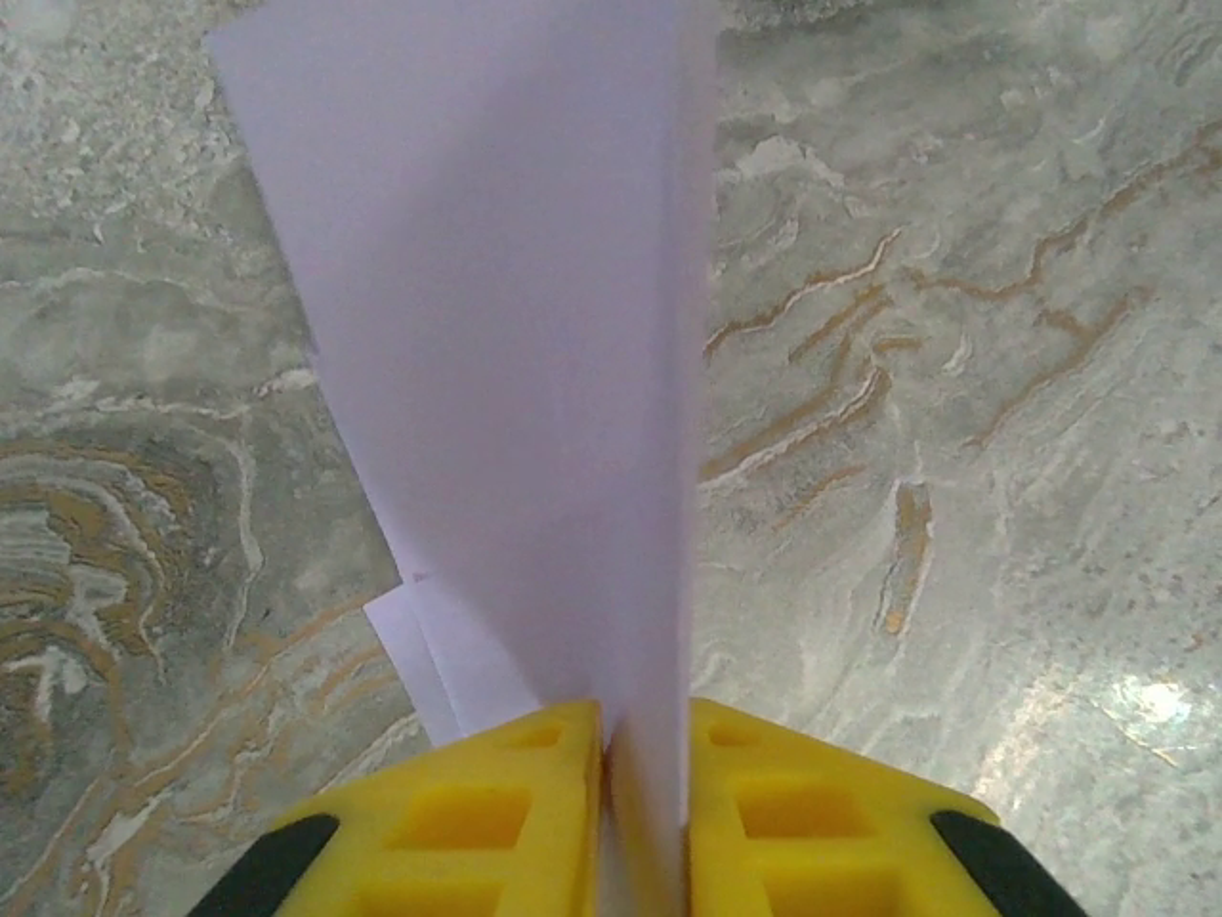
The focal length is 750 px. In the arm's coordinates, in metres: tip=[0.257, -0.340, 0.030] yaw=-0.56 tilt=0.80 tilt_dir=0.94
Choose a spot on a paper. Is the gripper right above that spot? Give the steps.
Paper: at (485, 170)
Going straight down, the gripper lands at: (625, 740)
Error right in the image ≈ -0.025 m
Error up in the image ≈ 0.094 m
Image right, in the arm's axes = (cos(yaw), sin(yaw)) = (cos(-0.56), sin(-0.56)) = (0.847, -0.531)
Image up, in the arm's axes = (-sin(yaw), cos(yaw)) = (0.531, 0.847)
Move = error right · image right + error up · image up = -0.025 · (0.847, -0.531) + 0.094 · (0.531, 0.847) = (0.029, 0.093) m
Target = tip + move = (0.257, -0.340) + (0.029, 0.093) = (0.286, -0.247) m
Length of the move = √(0.029² + 0.093²) = 0.097 m
Lined up (within 0.02 m)? 0.097 ≥ 0.02, so no
